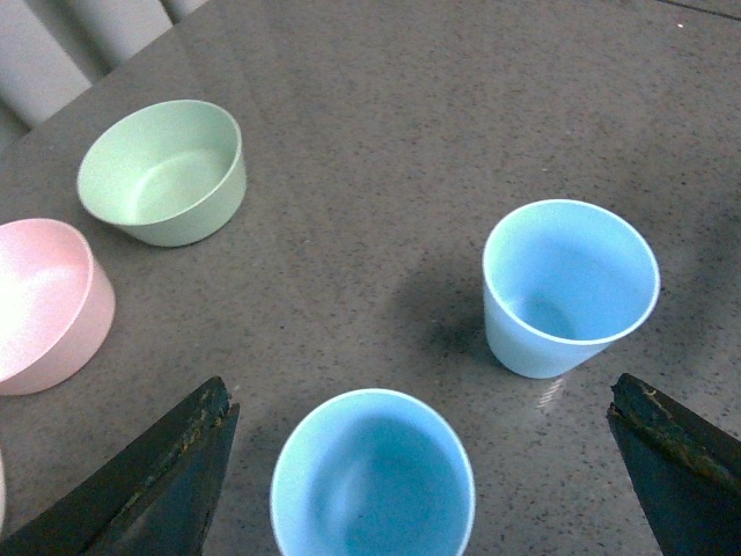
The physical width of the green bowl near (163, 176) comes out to 11.4 cm.
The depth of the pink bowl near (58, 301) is 32.1 cm.
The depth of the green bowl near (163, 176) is 36.5 cm.
